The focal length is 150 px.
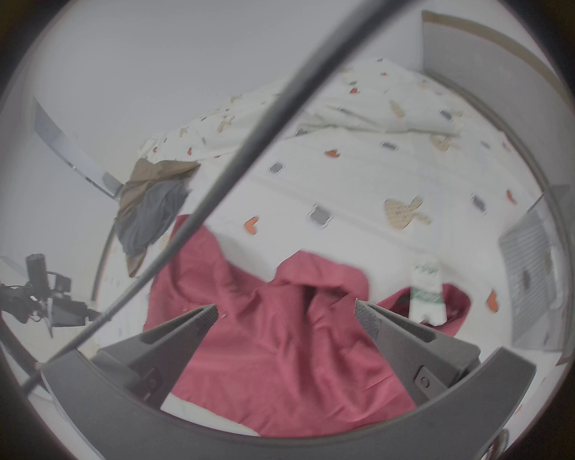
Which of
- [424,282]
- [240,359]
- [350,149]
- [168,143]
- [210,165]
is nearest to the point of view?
[424,282]

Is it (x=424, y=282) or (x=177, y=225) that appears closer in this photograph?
(x=424, y=282)

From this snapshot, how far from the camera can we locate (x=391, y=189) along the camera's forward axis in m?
0.252

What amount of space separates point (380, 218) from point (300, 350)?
0.237m

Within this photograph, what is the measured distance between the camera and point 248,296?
249 millimetres

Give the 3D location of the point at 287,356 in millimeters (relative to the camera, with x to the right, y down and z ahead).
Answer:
(1, 169, 174)

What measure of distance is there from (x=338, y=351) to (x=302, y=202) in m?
0.254

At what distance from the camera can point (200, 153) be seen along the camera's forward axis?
59.8cm

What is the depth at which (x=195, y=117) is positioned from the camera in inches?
31.18

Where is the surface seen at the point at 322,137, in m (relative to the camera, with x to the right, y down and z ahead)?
(0.098, -0.256, 0.380)

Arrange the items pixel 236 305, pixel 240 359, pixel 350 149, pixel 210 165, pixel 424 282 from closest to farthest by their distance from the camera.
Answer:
pixel 424 282 → pixel 240 359 → pixel 236 305 → pixel 350 149 → pixel 210 165

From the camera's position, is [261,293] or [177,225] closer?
[261,293]

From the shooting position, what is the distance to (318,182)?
312 millimetres

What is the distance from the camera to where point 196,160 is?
59.4cm

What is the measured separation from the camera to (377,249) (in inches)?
8.67

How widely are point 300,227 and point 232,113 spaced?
22.20 inches

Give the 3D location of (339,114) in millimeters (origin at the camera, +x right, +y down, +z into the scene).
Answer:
(140, -305, 338)

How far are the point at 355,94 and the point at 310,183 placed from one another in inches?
13.20

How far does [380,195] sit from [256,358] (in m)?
0.333

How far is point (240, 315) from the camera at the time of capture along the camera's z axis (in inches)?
9.23

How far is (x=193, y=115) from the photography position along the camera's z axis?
0.777 meters

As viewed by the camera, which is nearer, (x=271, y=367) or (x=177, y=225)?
(x=271, y=367)

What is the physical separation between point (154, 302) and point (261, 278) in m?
0.325
